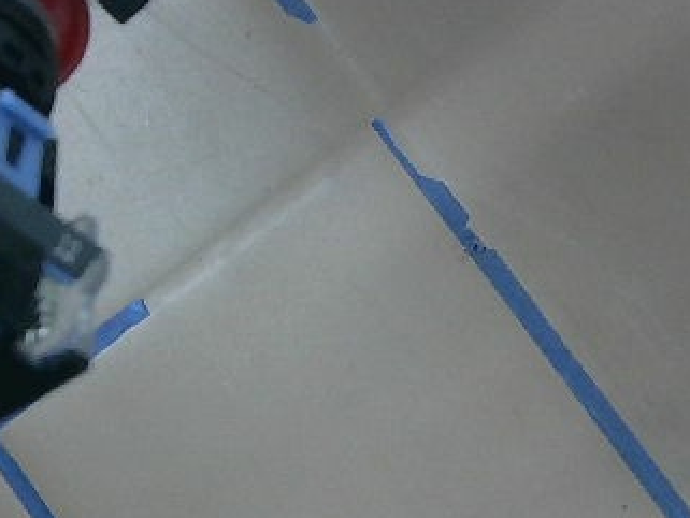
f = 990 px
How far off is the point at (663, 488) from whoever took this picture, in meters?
0.426 m

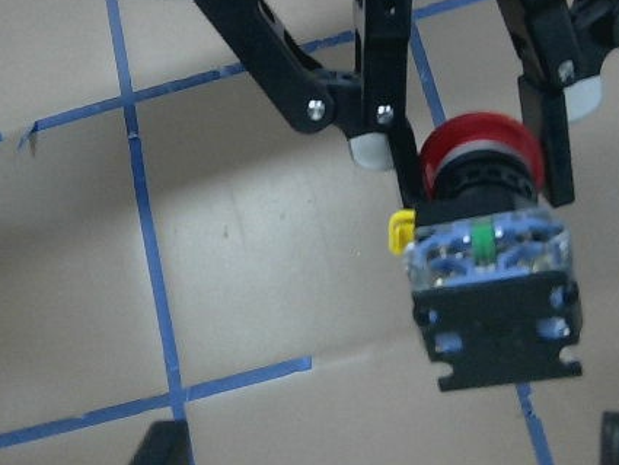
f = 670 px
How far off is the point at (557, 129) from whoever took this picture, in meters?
0.192 m

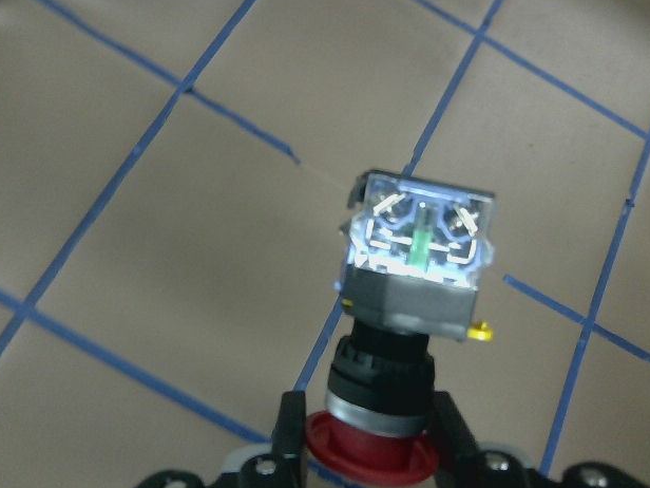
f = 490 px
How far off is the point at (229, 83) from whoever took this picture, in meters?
0.507 m

